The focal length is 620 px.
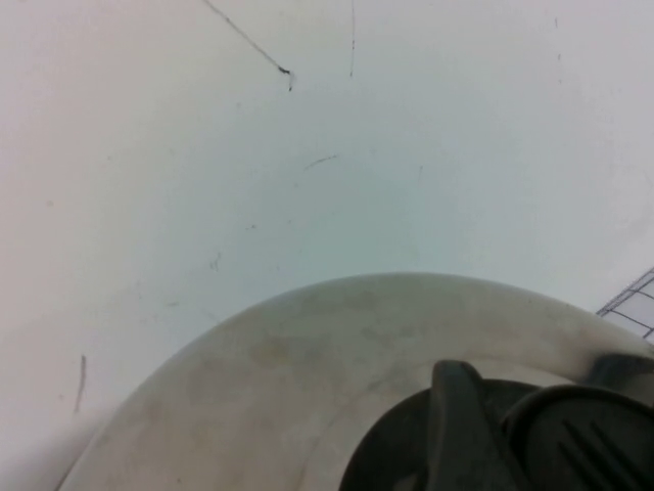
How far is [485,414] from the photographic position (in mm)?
90

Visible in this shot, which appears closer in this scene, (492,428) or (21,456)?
(492,428)

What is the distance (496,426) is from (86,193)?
0.176 m

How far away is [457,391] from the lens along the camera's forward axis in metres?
0.098

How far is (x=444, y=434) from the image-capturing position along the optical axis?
0.278ft

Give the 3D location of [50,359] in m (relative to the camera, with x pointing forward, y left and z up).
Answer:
(0.229, 0.100, -0.039)

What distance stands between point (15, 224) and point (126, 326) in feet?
0.195

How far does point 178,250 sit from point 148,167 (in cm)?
3.6

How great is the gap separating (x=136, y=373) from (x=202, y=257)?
5.5 cm

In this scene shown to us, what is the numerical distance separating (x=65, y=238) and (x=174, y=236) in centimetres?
4.1

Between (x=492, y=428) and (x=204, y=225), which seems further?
(x=204, y=225)

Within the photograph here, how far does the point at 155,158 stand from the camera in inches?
9.20

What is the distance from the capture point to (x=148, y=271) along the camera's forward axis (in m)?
0.243

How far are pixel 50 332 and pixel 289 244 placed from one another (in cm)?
10.9

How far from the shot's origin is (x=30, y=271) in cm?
21.4

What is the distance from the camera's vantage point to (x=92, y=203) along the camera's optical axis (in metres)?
0.221

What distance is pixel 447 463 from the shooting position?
7.7cm

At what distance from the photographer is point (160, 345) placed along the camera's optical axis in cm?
26.0

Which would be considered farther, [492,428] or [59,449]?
[59,449]

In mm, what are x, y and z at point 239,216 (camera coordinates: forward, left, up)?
(265, 36, 16)

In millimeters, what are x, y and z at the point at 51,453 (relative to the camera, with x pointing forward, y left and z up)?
(245, 107, -78)
